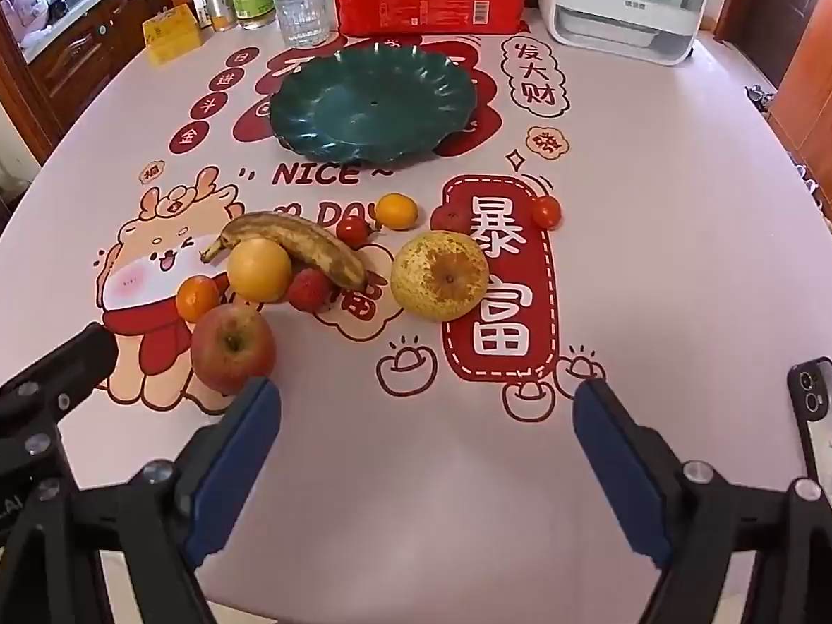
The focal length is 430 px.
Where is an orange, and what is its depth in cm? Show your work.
Pixel: (395, 210)
Edges: (377, 203), (417, 220)
Apparent size = sqrt((417 - 377)^2 + (220 - 203)^2) = 43 px
Real size ≈ 3.8 cm
Distance = focal length * real size / apparent size = 430 * 3.8 / 43 = 38.0 cm
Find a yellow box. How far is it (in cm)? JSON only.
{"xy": [171, 32], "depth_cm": 58.8}
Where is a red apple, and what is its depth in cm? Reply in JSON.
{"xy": [231, 344], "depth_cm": 26.9}
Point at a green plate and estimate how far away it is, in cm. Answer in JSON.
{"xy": [380, 102], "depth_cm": 48.5}
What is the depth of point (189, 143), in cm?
46.8
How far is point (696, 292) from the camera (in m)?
0.349
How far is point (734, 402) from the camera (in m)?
0.289
